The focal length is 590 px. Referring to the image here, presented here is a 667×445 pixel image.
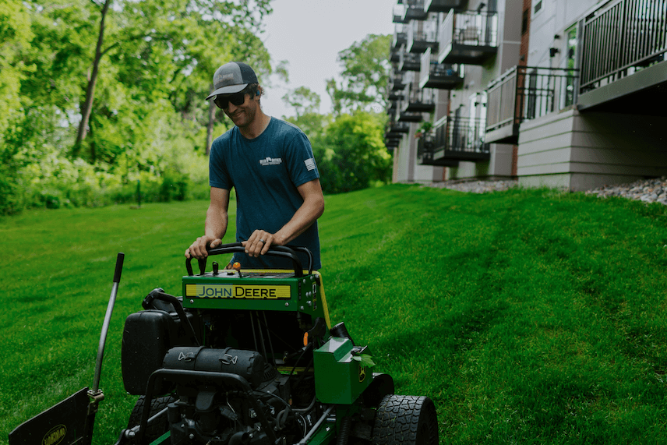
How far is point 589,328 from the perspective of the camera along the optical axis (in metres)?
4.69

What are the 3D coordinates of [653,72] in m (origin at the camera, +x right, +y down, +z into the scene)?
(3.94, -1.84, 7.02)

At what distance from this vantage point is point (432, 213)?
10577mm

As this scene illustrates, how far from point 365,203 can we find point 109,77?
60.5ft

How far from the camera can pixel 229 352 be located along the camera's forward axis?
2473 mm

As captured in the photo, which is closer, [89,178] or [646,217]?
[646,217]

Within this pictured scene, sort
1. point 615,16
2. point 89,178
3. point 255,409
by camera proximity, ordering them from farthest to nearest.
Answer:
point 89,178, point 615,16, point 255,409

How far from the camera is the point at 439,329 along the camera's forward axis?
205 inches

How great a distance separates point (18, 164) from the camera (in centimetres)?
1959

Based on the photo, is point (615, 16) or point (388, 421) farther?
point (615, 16)

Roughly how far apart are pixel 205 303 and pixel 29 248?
12436 mm

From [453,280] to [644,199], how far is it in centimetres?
321

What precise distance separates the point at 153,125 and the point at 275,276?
104 feet

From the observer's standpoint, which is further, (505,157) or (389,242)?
(505,157)

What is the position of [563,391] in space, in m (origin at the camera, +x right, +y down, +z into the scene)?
(1.58, 1.16, 3.96)

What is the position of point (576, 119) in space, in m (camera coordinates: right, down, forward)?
(4.05, -1.72, 9.59)

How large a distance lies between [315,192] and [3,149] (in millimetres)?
18505

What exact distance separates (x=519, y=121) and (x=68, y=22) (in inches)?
937

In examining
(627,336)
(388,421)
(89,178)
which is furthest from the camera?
(89,178)

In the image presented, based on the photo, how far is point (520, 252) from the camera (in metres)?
6.72

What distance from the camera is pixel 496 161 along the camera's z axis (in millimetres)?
18636

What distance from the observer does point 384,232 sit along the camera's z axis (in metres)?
10.1

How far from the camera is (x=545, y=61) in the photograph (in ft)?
48.6
